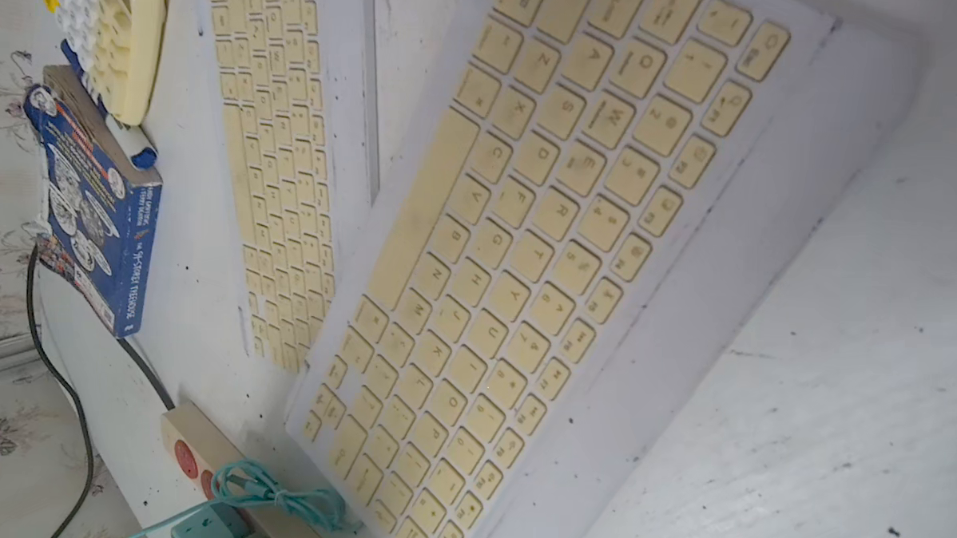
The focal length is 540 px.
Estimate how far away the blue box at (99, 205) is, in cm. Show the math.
Actual size ≈ 21.4 cm
Edges: (87, 95), (113, 334)
Size in the image = sqrt((113 - 87)^2 + (334 - 95)^2) = 240 px
Distance from the camera = focal length * actual size / size in the image = 540 * 21.4 / 240 = 48.1 cm
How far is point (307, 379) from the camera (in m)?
0.386
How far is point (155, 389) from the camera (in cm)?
56.9
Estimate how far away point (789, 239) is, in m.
0.177
